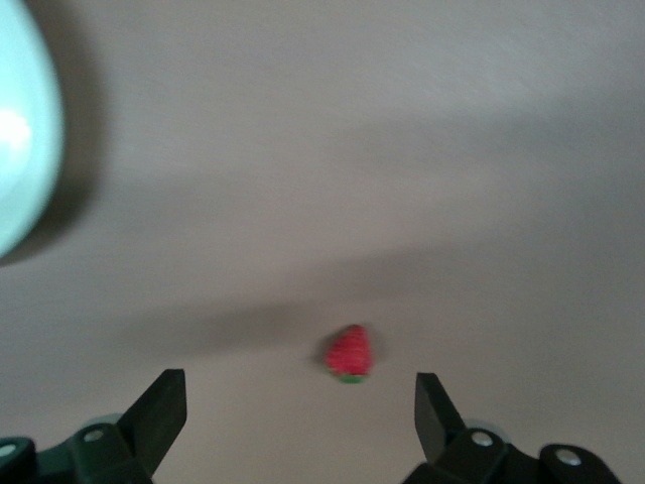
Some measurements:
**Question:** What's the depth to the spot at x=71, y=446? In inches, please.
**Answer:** 3.9 in

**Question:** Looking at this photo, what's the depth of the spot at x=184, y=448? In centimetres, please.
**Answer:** 28.6 cm

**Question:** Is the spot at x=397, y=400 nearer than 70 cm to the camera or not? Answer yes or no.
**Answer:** Yes

